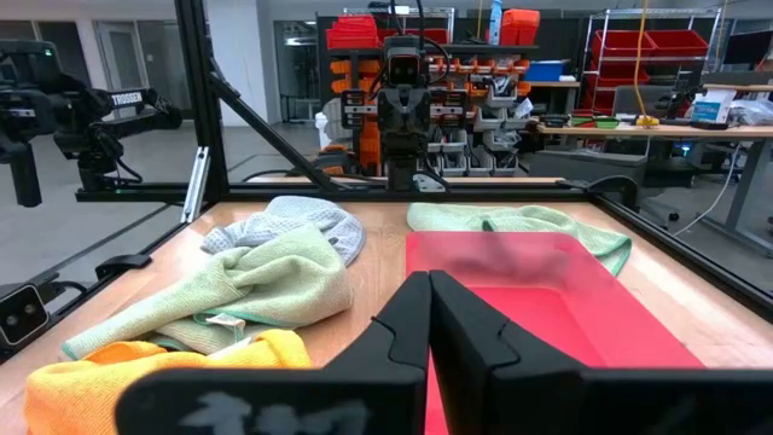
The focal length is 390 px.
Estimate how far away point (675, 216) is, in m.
2.881
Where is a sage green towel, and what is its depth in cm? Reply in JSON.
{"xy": [430, 216], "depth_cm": 61.7}
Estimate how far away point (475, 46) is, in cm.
221.2
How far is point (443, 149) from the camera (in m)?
2.327
